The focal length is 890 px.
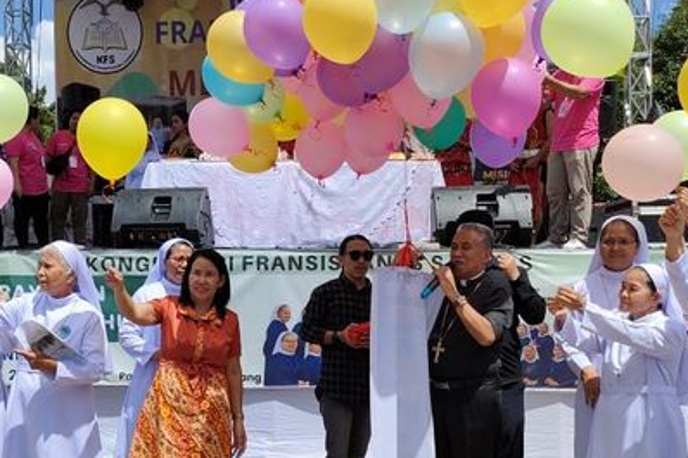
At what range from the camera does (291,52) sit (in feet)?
12.4

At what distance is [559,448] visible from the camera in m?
6.55

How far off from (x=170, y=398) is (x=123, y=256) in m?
2.85

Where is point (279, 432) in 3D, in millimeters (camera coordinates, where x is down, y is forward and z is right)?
(1510, 6502, -481)

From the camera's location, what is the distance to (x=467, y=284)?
414 cm

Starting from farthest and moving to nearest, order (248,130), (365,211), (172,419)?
1. (365,211)
2. (248,130)
3. (172,419)

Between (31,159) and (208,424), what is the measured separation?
5320 mm

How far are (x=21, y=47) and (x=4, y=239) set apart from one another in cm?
504

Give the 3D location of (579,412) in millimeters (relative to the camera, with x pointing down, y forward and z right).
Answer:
(909, 4479, 1161)

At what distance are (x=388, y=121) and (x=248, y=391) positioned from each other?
2961 mm

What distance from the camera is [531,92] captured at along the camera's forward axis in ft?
12.7

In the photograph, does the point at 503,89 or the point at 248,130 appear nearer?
the point at 503,89

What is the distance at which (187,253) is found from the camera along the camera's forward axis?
15.3 ft

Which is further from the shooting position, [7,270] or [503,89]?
[7,270]

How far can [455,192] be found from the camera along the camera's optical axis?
282 inches

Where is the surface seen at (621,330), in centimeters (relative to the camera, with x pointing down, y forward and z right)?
(41, 366, 111)

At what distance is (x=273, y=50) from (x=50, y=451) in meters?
2.02

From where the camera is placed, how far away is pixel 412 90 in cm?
397

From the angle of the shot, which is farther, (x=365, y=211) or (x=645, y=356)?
(x=365, y=211)

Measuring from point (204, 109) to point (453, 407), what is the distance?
191 cm

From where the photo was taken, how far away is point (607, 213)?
7620 millimetres

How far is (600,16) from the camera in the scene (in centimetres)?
347

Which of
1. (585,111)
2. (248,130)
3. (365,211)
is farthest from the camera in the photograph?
(365,211)
